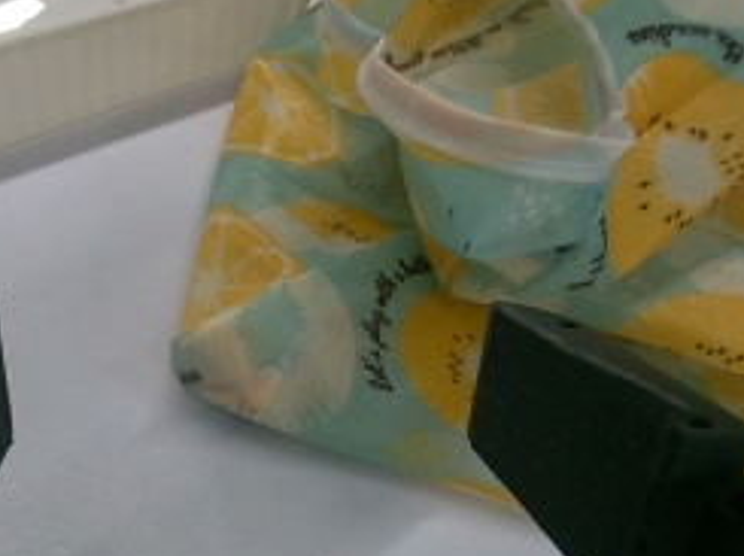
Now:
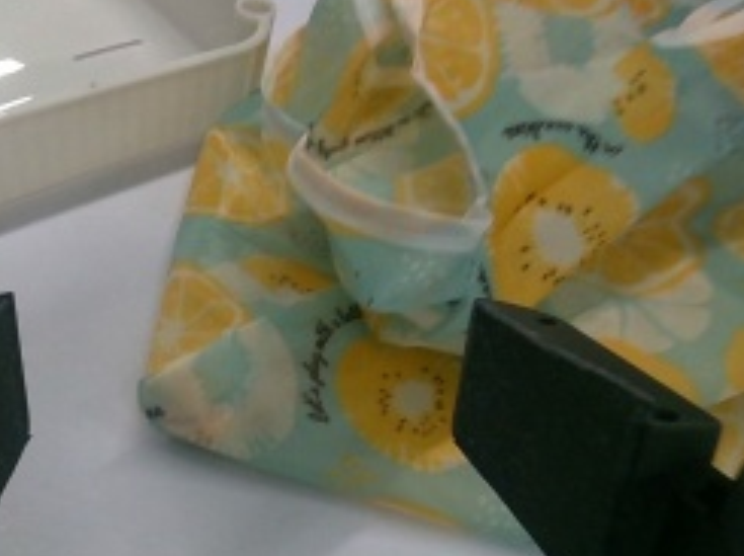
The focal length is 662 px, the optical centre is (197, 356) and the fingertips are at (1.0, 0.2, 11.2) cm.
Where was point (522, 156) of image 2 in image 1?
[648, 67]
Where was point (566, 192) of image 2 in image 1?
[700, 114]
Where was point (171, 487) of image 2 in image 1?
[209, 463]
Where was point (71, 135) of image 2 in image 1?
[95, 61]
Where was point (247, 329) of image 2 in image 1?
[298, 281]
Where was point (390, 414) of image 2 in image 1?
[462, 383]
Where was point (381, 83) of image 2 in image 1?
out of view
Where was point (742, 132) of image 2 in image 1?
out of view
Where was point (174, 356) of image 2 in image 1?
[213, 313]
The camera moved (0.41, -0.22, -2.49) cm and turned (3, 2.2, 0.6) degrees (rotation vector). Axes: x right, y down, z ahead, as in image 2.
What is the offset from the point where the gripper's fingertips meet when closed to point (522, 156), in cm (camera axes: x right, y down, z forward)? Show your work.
In image 1: (648, 67)
Lens distortion: small
With the camera's turn undone = (648, 67) rotated by (-3, -2.2, -0.6) degrees = (600, 109)
Parallax in x = 600 - 522 = 78 px
Pixels from centre = 600 - 197 = 403 px
Depth = (focal length · move right - pixels from centre · move ahead) / parallax = (662 · 0.41 - 403 · (-2.49)) / 78 = (271.42 - (-1003.47)) / 78 = 1274.89 / 78 = 16.3 cm
Right of the camera = (x - centre x) · depth / focal length = (522 - 197) · 16.3 / 662 = 8.0 cm
Down from the camera = (y - centre y) · depth / focal length = (156 - 356) · 16.3 / 662 = -4.9 cm
From the fingertips = (right, down, depth) - fingertips = (8.0, -4.9, 16.3) - (1.0, 0.2, 11.2) = (7.0, -5.1, 5.1) cm
Would the fingertips close on that exact spot? no
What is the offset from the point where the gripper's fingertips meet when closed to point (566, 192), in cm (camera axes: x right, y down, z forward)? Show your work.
In image 1: (700, 114)
Lens distortion: small
With the camera's turn undone = (700, 114) rotated by (-3, -2.2, -0.6) degrees = (651, 154)
Parallax in x = 651 - 566 = 85 px
Pixels from centre = 651 - 197 = 454 px
Depth = (focal length · move right - pixels from centre · move ahead) / parallax = (662 · 0.41 - 454 · (-2.49)) / 85 = (271.42 - (-1130.46)) / 85 = 1401.88 / 85 = 16.5 cm
Right of the camera = (x - centre x) · depth / focal length = (566 - 197) · 16.5 / 662 = 9.2 cm
Down from the camera = (y - centre y) · depth / focal length = (192 - 356) · 16.5 / 662 = -4.1 cm
From the fingertips = (right, down, depth) - fingertips = (9.2, -4.1, 16.5) - (1.0, 0.2, 11.2) = (8.2, -4.3, 5.3) cm
Would the fingertips close on that exact spot? no
